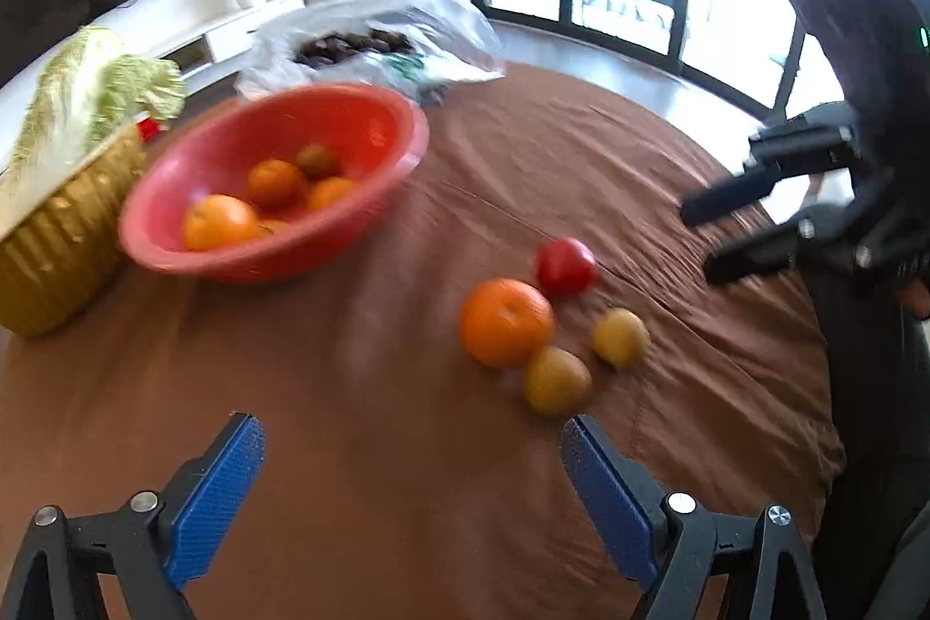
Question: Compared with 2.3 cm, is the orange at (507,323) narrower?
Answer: No

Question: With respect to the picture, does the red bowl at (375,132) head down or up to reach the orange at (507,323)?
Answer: Down

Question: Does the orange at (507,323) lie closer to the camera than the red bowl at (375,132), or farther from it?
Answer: Closer

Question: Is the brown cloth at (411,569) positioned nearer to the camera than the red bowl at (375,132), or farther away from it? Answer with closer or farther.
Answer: Closer

